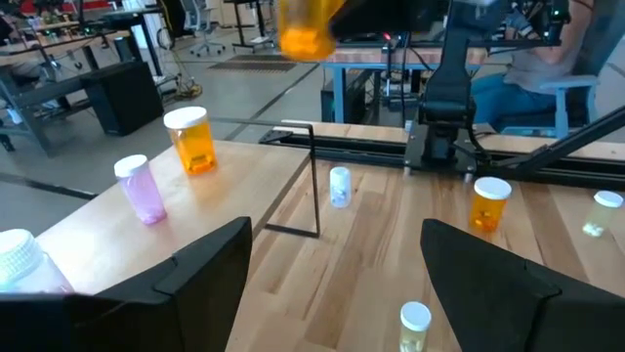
<question>How much distance lies between the surface at (x=21, y=205) and the surface at (x=89, y=156), point to point, in feet?</question>
<answer>2.3 ft</answer>
<question>How much distance lies between the surface at (x=413, y=323) and the surface at (x=330, y=288), point to point, in feet?</question>
<answer>0.4 ft</answer>
<question>How much distance lies between the surface at (x=318, y=110) and the surface at (x=319, y=83), point to point, in feet?</question>
<answer>2.9 ft</answer>
<question>What's the camera depth reading for the surface at (x=21, y=205), in feet?</question>
<answer>7.2 ft</answer>
<question>Would you say the surface at (x=318, y=110) lies more than 20 ft from where the camera is? True or false?</question>
<answer>false</answer>
<question>closer to camera: the surface at (x=330, y=288) or the surface at (x=319, y=83)?</question>
<answer>the surface at (x=330, y=288)</answer>
